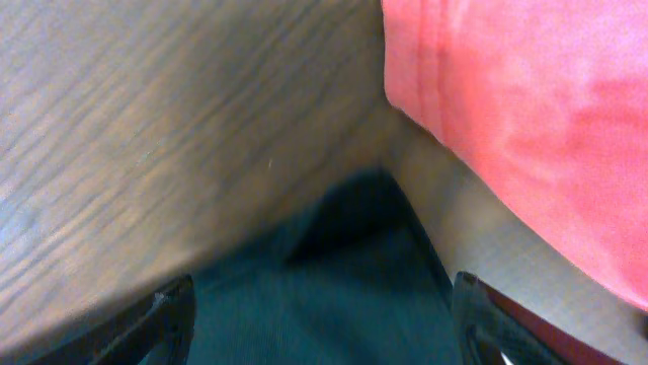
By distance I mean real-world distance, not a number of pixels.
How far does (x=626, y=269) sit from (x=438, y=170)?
5.7cm

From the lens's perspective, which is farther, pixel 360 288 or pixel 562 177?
pixel 360 288

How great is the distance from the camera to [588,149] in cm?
9.3

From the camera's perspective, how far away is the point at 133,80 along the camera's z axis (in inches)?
4.95

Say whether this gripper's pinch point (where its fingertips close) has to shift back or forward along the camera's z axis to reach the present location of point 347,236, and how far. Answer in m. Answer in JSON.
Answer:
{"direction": "forward", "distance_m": 0.022}

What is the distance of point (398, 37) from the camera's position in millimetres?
104

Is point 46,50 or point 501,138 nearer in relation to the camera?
point 501,138

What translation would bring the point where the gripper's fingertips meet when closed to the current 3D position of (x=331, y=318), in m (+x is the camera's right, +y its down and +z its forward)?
(0.004, 0.015, 0.025)

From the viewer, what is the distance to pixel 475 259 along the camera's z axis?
4.35 inches

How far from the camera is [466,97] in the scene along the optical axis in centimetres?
10.2

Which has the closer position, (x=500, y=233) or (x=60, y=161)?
(x=500, y=233)

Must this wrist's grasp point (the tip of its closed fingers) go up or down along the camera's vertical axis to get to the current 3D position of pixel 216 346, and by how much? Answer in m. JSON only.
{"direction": "down", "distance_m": 0.030}

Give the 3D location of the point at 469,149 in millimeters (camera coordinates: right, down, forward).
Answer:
(47, -10, 104)

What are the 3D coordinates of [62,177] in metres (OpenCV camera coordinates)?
(-0.106, -0.001, 0.133)

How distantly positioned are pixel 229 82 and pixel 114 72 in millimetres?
47

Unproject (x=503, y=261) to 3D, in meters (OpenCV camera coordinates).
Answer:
(0.061, 0.027, 0.109)

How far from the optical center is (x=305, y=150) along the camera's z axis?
0.117 m

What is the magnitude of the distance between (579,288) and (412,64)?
91 millimetres

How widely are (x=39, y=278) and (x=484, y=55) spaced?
19.1cm

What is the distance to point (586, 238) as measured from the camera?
0.094 m

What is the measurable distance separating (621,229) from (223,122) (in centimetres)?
12.8

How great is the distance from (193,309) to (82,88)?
0.100 meters

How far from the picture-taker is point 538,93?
0.097 meters

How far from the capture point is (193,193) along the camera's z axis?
12.5 centimetres

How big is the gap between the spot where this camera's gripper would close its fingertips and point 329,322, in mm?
30
